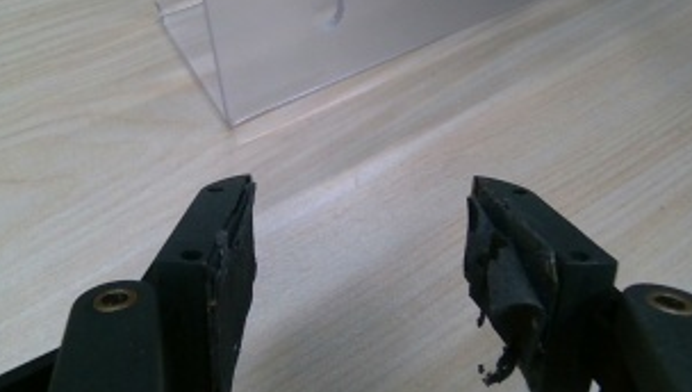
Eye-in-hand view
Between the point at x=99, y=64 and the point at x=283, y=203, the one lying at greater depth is the point at x=99, y=64.
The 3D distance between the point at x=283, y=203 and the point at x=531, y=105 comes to 9.4 centimeters.
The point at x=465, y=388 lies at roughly 12.3 centimeters from the camera.
